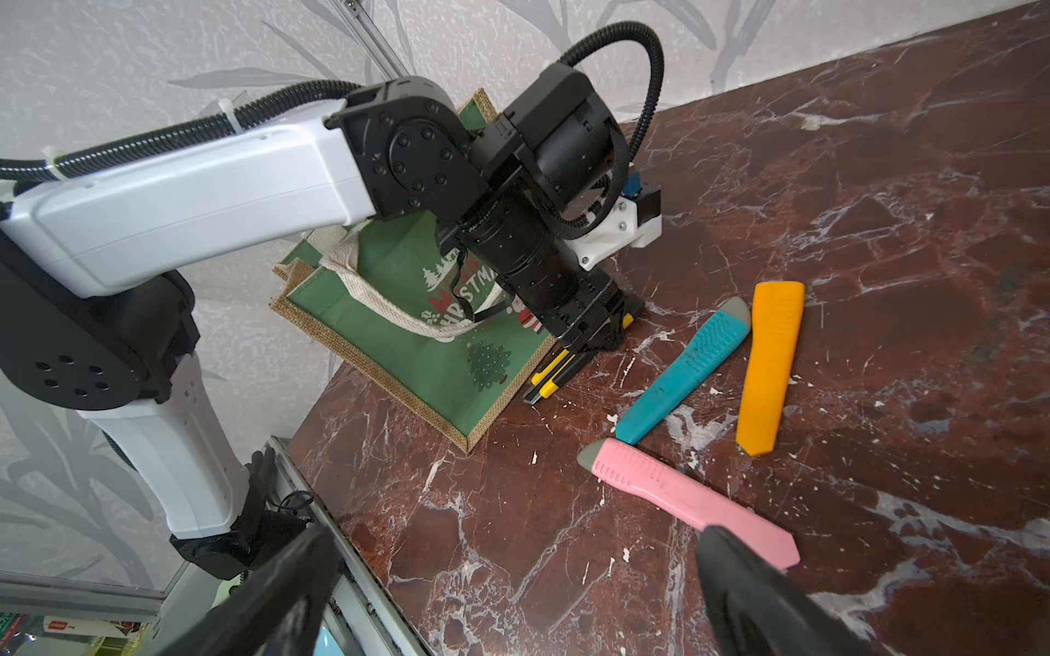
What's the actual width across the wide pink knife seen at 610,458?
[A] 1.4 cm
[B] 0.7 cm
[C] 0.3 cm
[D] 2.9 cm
[D]
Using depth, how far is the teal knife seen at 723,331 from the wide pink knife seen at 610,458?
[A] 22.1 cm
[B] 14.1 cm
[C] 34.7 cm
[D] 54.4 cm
[B]
